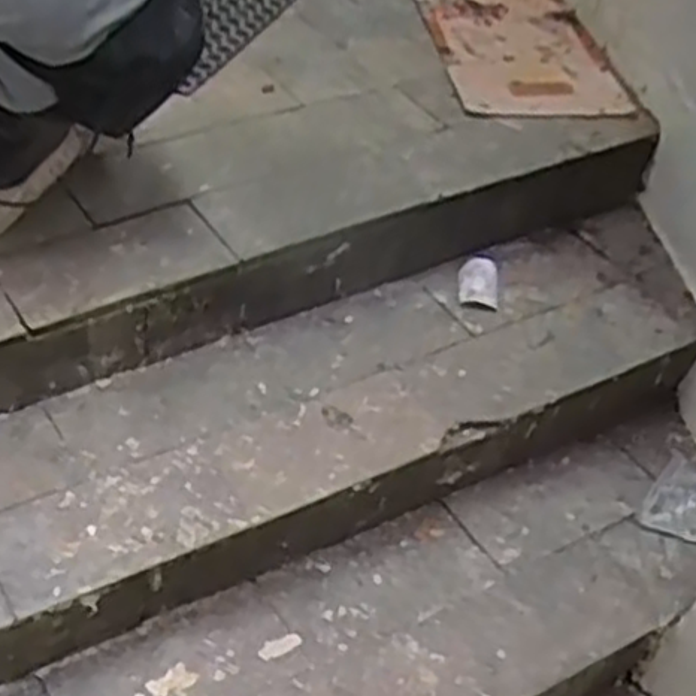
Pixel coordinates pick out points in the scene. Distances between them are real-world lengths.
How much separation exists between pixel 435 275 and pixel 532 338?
0.172m

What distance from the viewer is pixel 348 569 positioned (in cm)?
132.0

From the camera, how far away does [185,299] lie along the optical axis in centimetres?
132.6

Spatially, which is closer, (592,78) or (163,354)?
(163,354)

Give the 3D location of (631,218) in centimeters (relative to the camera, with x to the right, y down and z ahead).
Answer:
(44.4, -19.8, 171.9)

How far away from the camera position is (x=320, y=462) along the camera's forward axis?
1.265 metres

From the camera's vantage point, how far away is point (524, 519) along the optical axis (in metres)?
1.422

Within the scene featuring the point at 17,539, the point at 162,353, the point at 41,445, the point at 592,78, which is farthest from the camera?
the point at 592,78

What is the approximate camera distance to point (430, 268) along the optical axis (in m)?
1.544

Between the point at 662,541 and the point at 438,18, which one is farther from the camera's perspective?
the point at 438,18

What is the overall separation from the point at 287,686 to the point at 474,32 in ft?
3.874

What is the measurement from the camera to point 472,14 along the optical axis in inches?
73.87

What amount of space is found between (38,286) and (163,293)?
16.1cm

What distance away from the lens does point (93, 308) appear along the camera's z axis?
1249 mm

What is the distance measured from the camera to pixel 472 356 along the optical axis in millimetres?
1443

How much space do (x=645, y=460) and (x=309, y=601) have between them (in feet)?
1.892

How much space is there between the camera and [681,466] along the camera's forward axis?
1540mm

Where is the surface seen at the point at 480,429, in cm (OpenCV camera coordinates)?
(17.2, 11.1, 136.3)

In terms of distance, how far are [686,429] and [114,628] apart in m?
0.910

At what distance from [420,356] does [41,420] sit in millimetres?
529

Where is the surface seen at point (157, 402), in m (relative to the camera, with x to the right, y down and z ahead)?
(-0.252, 0.072, 1.309)

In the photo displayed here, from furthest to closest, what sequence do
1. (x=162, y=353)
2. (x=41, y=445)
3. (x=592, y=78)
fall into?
(x=592, y=78) → (x=162, y=353) → (x=41, y=445)

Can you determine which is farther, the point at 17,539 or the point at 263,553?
the point at 263,553
